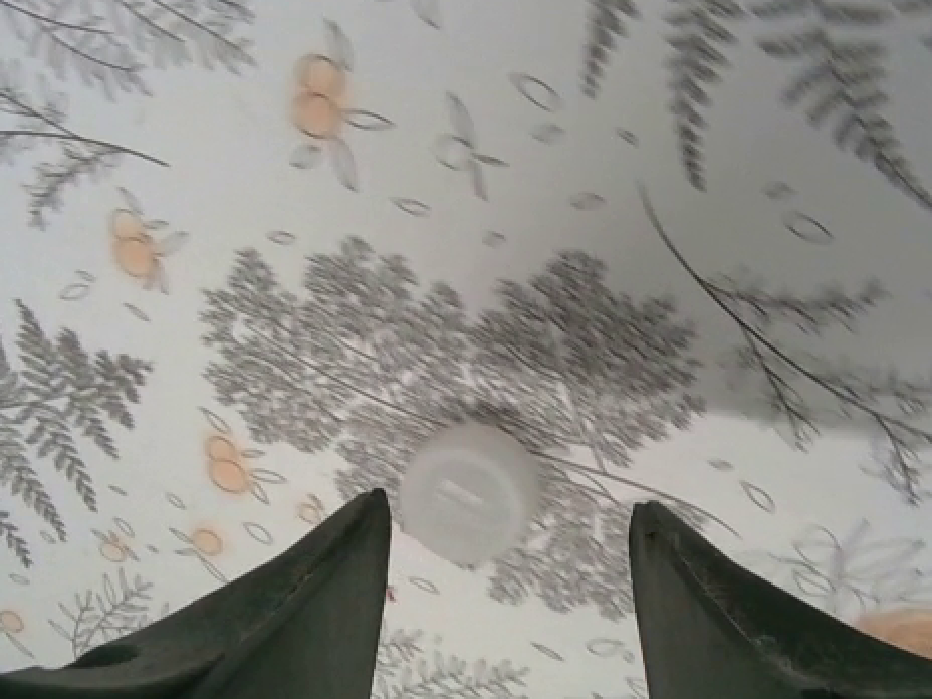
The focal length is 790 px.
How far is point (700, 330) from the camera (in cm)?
16.6
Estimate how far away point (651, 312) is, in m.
0.167
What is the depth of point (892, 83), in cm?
14.1
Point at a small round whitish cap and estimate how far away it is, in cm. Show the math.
Pixel: (471, 485)
Edges: (415, 459), (527, 526)
Apparent size = √((527 - 415)² + (526 - 459)²) = 131 px
Actual size ≈ 3.2 cm
Depth = focal length × actual size / apparent size = 790 × 3.2 / 131 = 19.3 cm
